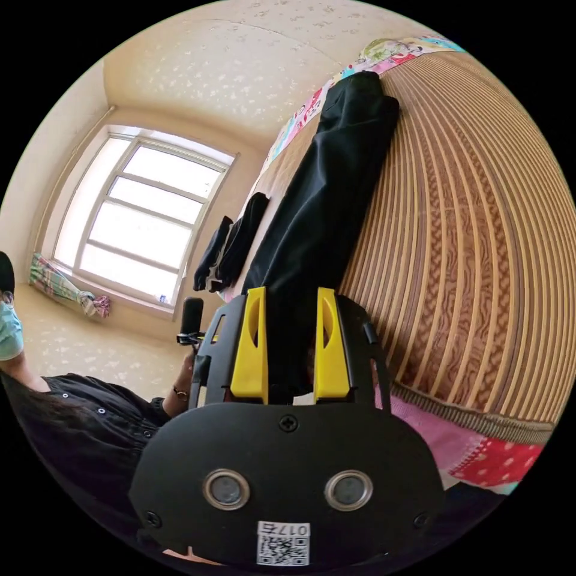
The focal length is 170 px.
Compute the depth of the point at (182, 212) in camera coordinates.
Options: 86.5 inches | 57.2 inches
57.2 inches
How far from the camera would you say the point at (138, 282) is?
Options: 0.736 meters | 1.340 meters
1.340 meters
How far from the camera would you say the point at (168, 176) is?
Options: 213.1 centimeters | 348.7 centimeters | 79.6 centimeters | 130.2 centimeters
130.2 centimeters
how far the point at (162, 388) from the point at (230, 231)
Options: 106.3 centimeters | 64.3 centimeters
106.3 centimeters
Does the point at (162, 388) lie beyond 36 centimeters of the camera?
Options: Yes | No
Yes
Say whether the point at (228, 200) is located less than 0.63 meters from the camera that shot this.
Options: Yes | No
No
